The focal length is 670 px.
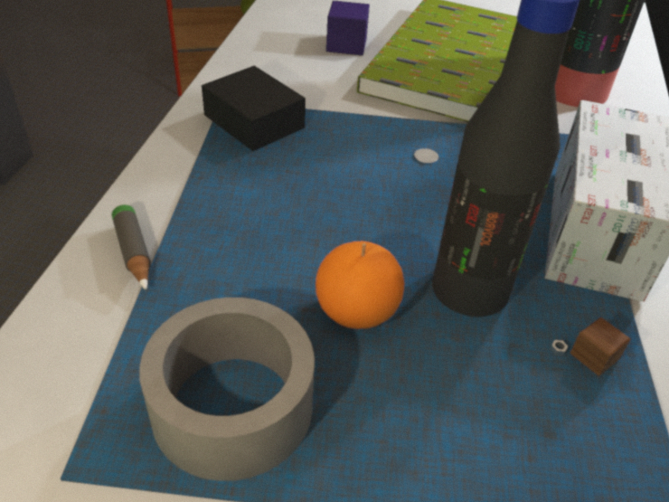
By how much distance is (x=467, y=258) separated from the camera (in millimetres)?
463

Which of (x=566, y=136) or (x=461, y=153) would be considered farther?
(x=566, y=136)

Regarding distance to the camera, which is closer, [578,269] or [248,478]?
[248,478]

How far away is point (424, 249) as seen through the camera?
549mm

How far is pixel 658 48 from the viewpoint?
1597 millimetres

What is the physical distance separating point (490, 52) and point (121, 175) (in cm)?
43.0

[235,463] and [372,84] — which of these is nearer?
[235,463]

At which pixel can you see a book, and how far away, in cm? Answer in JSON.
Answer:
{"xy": [441, 59], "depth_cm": 74.6}

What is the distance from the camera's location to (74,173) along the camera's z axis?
65.92 inches

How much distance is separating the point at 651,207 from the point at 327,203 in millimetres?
255

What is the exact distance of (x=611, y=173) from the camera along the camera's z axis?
1.649 feet

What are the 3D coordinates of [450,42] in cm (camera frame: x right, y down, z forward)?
(13.4, -23.9, 77.6)

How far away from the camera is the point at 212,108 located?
25.83 inches

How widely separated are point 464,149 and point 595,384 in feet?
0.608

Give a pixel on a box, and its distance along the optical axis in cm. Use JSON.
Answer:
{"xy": [615, 202], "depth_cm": 47.7}

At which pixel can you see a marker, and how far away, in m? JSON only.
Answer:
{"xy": [131, 242], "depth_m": 0.511}

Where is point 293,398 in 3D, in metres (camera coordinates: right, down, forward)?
(-0.023, 0.084, 0.382)

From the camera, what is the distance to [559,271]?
522mm

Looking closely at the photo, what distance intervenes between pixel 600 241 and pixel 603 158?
2.70 inches

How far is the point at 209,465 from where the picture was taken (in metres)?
0.384
